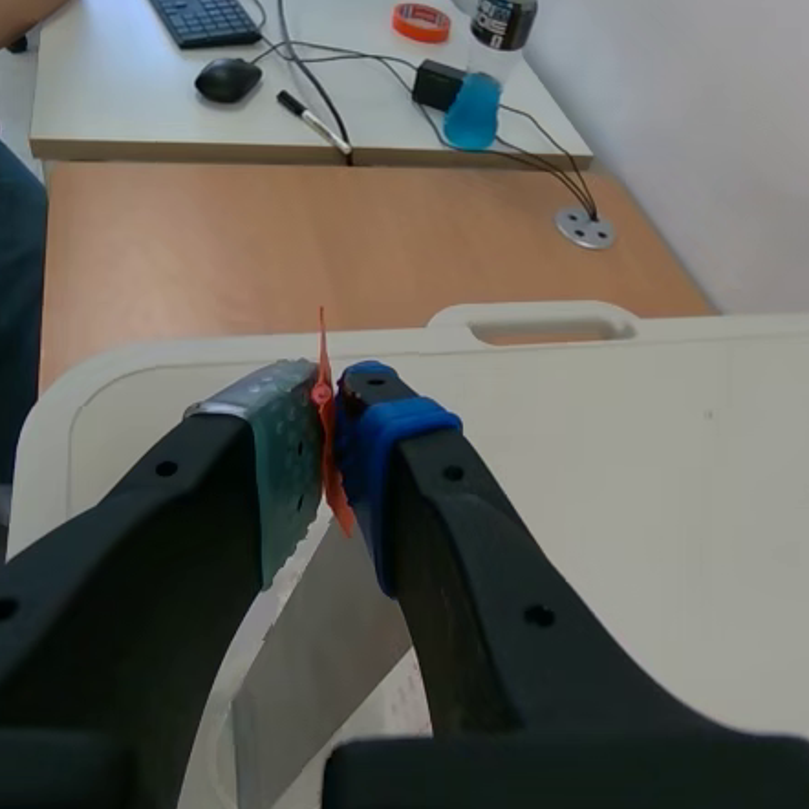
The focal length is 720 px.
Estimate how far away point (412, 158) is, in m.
0.879
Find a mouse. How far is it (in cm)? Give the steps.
Position in the image: (226, 79)
Endpoints: (194, 81), (258, 81)
Span in the image = 258 − 194 = 64 px
True span ≈ 7.7 cm
Distance from the camera = focal length × true span / span in the image = 720 × 7.7 / 64 = 86.6 cm
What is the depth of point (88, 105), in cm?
80.2
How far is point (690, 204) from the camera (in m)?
0.834
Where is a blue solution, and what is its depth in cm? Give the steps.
Position in the image: (473, 116)
Endpoints: (468, 149), (476, 74)
Span in the image = √((476 − 468)² + (149 − 74)²) = 75 px
True span ≈ 8.8 cm
Distance from the camera = focal length × true span / span in the image = 720 × 8.8 / 75 = 84.5 cm
